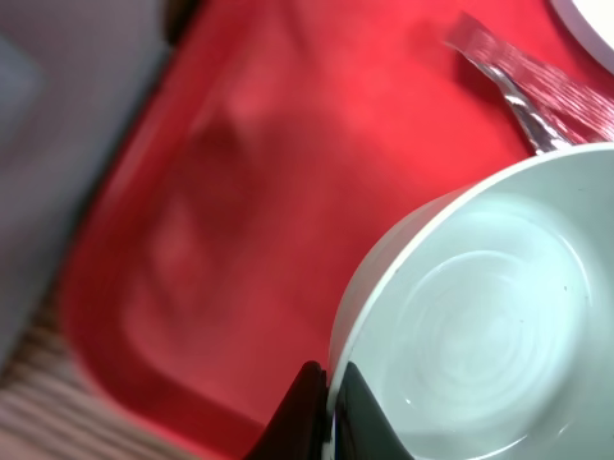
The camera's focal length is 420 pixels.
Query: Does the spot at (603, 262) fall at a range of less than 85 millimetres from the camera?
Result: no
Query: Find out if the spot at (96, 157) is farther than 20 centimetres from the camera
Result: no
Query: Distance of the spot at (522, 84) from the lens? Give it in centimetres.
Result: 15 centimetres
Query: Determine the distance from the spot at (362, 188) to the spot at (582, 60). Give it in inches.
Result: 4 inches
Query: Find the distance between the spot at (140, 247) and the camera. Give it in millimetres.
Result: 168 millimetres
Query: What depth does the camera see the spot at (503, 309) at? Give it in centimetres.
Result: 13 centimetres
